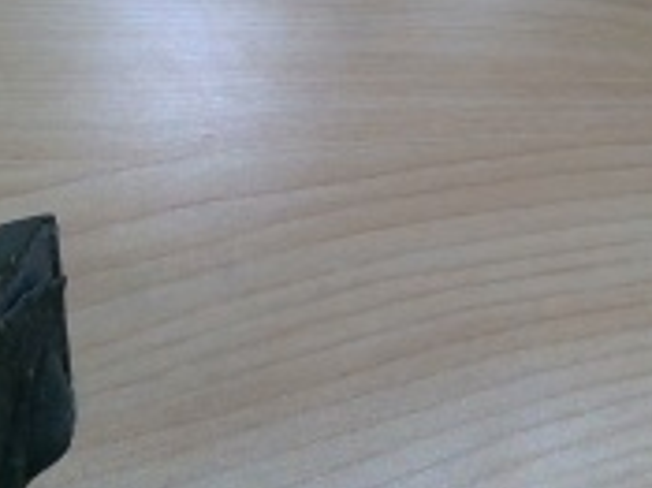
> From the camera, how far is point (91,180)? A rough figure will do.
About 16cm
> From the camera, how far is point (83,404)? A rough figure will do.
About 13cm
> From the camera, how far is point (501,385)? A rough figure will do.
About 15cm
